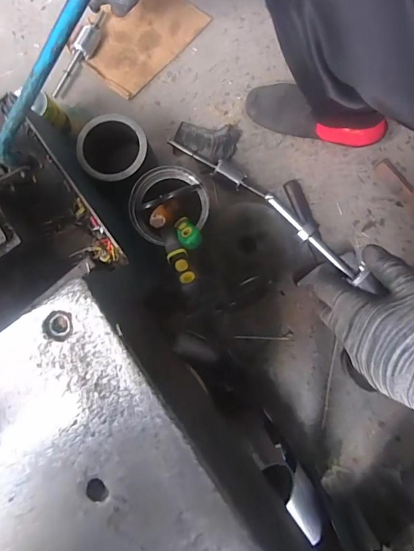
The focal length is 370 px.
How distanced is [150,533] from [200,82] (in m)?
0.684

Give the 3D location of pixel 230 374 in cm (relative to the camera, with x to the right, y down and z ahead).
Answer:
(3.8, 14.2, 70.9)

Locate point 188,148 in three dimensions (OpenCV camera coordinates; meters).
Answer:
(-0.037, -0.258, 0.672)

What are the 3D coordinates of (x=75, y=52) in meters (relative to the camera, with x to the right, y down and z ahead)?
(-0.271, -0.458, 0.639)

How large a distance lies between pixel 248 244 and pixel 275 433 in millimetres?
303

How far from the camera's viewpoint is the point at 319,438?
73.8 centimetres

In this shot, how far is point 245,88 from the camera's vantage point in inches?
26.82

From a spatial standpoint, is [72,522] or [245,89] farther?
[245,89]

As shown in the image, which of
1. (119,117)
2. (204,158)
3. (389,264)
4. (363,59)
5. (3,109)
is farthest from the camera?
(204,158)

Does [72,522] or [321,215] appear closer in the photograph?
[72,522]

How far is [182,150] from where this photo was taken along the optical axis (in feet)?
2.220

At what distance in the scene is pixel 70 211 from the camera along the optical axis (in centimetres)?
45.4

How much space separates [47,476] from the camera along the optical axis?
28.9cm

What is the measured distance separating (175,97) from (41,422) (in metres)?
0.611

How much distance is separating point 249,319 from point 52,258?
1.305 feet

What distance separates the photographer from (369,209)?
69.8 cm

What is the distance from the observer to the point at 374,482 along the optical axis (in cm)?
73.9

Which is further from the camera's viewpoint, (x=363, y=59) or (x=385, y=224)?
(x=385, y=224)

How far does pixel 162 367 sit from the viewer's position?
623 mm

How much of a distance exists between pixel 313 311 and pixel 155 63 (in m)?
0.584

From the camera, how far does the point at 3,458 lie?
287 millimetres

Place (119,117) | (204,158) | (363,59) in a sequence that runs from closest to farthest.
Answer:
(363,59) → (119,117) → (204,158)

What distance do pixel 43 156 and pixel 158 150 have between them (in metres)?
0.281
